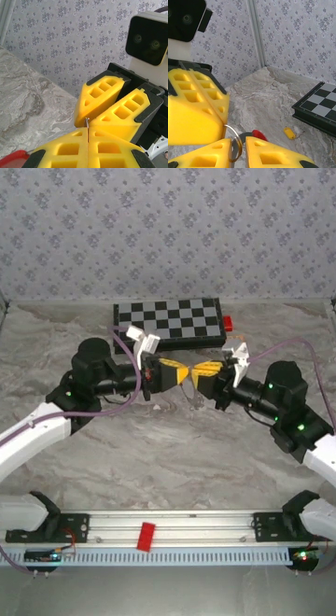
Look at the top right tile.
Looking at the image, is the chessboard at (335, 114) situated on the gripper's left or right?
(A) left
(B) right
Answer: (B) right
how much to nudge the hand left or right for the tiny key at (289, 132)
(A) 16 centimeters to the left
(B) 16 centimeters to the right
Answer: (B) 16 centimeters to the right
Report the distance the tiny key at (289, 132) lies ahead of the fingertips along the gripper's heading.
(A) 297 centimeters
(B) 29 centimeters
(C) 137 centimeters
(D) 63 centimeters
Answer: (B) 29 centimeters
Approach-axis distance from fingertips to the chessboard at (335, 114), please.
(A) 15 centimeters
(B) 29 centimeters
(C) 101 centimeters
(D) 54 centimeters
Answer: (B) 29 centimeters
